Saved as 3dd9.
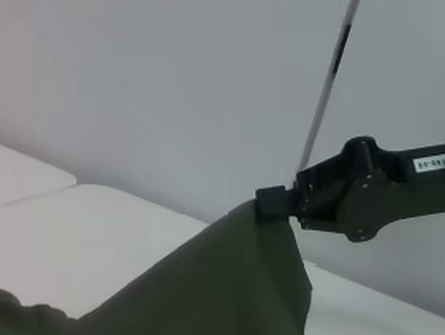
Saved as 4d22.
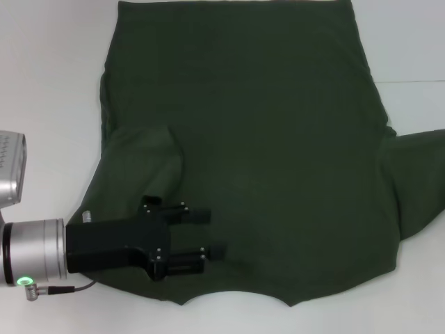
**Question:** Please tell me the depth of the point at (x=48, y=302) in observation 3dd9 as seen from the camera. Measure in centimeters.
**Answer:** around 61.6 cm

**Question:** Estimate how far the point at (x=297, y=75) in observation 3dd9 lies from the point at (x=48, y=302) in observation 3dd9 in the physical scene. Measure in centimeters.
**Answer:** around 32.0 cm

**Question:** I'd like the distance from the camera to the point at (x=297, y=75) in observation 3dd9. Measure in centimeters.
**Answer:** around 83.2 cm

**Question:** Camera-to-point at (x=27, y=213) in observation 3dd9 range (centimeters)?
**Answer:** around 76.1 cm

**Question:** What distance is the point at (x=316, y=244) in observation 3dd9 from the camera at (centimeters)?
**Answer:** around 84.5 cm

